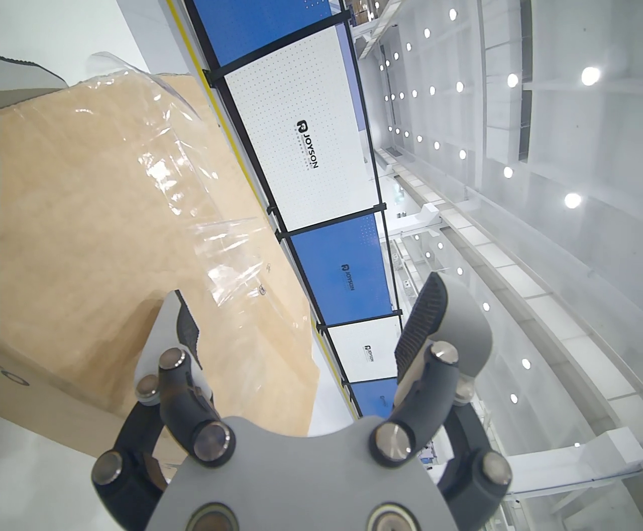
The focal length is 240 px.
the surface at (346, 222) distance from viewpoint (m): 2.60
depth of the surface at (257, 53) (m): 1.81
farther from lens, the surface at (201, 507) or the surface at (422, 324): surface at (422, 324)
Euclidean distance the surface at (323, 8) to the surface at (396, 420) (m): 2.47
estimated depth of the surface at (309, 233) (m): 2.72
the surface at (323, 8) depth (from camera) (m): 1.62
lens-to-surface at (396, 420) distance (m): 0.06
